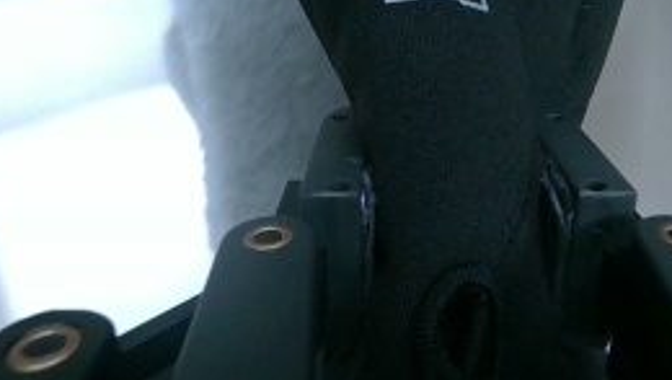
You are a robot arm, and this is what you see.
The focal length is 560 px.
The actual distance between the spot at <432, 3> and the black glove located at <445, 19> is close to 0.4 centimeters.
In this image, the depth of the black glove located at <445, 19> is roughly 9.2 centimeters.
By my estimate, the spot at <76, 164> is 22.0 centimeters from the camera.
The camera's distance to the spot at <334, 1> comes out to 10.3 centimeters.
Relative to the camera, the spot at <510, 257> sits at a depth of 8.4 centimeters.
The spot at <388, 130> has a depth from the camera of 9.1 centimeters.
Relative to the camera, the spot at <515, 120> sits at a depth of 8.9 centimeters.
